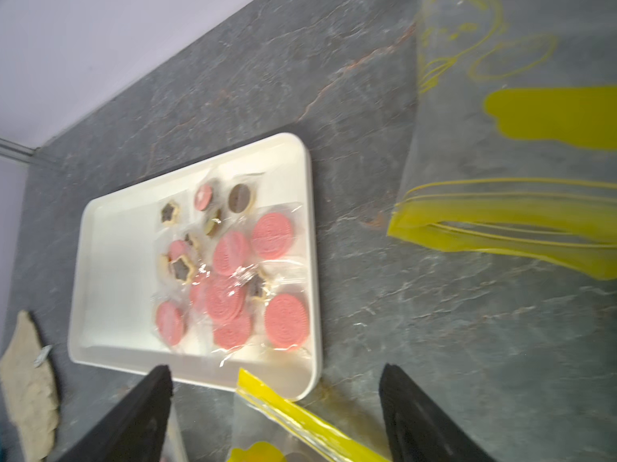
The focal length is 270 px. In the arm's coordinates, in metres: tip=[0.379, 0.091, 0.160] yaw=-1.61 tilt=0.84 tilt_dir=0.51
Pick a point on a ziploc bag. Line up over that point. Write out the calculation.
Ziploc bag: at (283, 442)
Spot straight below the gripper: (365, 334)
Offset right in the image ≈ -0.064 m
Offset up in the image ≈ -0.080 m
Image right, in the arm's axes = (cos(yaw), sin(yaw)) = (cos(-1.61), sin(-1.61)) = (-0.039, -0.999)
Image up, in the arm's axes = (-sin(yaw), cos(yaw)) = (0.999, -0.039)
Move = offset right * image right + offset up * image up = -0.064 * (-0.039, -0.999) + (-0.080) * (0.999, -0.039) = (-0.077, 0.067) m
Goal = tip + move = (0.379, 0.091) + (-0.077, 0.067) = (0.302, 0.158) m
Length of the move = sqrt((-0.077)^2 + 0.067^2) = 0.102 m
Already lined up (within 0.02 m)? 0.102 >= 0.02, so no
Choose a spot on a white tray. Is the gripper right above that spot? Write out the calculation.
White tray: at (113, 341)
Spot straight below the gripper: (365, 334)
Offset right in the image ≈ -0.353 m
Offset up in the image ≈ -0.034 m
Image right, in the arm's axes = (cos(yaw), sin(yaw)) = (cos(-1.61), sin(-1.61)) = (-0.039, -0.999)
Image up, in the arm's axes = (-sin(yaw), cos(yaw)) = (0.999, -0.039)
Move = offset right * image right + offset up * image up = -0.353 * (-0.039, -0.999) + (-0.034) * (0.999, -0.039) = (-0.020, 0.354) m
Goal = tip + move = (0.379, 0.091) + (-0.020, 0.354) = (0.359, 0.445) m
Length of the move = sqrt((-0.020)^2 + 0.354^2) = 0.355 m
Lined up (within 0.02 m)? 0.355 >= 0.02, so no
